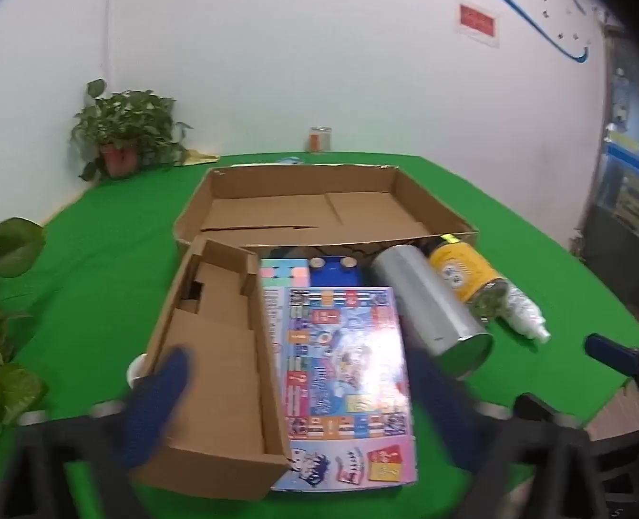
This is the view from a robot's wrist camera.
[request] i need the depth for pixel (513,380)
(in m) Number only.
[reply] 0.249
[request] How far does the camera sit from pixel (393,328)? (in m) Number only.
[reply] 0.237
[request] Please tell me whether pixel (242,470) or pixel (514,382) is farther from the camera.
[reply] pixel (514,382)
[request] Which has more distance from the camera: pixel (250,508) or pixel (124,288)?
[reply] pixel (124,288)
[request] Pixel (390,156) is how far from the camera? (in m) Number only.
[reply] 1.125
